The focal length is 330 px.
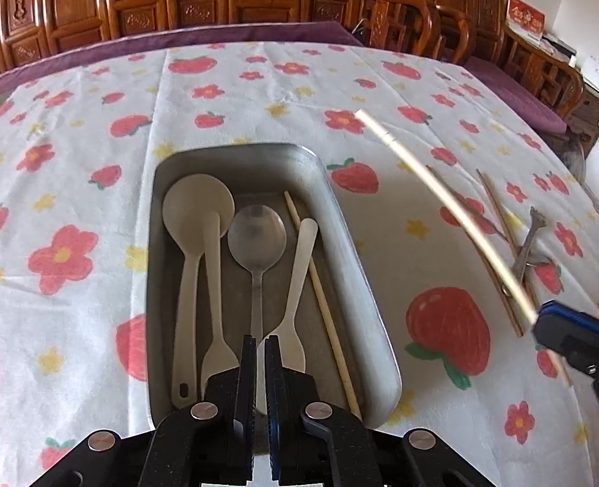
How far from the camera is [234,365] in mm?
191

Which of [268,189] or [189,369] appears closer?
[189,369]

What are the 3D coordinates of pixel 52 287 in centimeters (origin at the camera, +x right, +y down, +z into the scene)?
(-19.2, 3.2, 20.5)

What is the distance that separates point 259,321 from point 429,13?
2.759 ft

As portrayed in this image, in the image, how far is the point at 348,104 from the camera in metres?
0.421

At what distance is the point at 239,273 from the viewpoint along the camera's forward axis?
234 mm

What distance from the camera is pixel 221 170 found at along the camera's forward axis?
253 mm

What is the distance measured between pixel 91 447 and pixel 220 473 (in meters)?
0.031

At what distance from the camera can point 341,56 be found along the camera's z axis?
54.8cm

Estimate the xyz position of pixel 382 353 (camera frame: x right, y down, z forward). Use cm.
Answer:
(4.5, 5.7, 16.4)

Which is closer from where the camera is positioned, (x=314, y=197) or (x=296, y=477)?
(x=296, y=477)

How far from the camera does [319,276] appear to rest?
240 millimetres

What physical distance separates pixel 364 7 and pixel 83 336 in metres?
1.250

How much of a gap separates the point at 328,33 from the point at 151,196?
1051 mm

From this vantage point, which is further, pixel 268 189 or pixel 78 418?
pixel 268 189

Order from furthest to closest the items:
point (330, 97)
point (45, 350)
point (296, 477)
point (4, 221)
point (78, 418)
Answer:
point (330, 97), point (4, 221), point (45, 350), point (78, 418), point (296, 477)

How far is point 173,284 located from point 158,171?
0.271 feet

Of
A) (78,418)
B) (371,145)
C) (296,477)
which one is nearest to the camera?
(296,477)

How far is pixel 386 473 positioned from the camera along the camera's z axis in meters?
0.064

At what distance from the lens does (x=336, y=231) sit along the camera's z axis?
216 millimetres

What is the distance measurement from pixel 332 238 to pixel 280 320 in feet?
0.217

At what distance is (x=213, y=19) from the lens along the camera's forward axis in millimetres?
981

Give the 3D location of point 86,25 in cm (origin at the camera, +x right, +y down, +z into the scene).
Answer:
(-74.7, -83.4, 83.2)
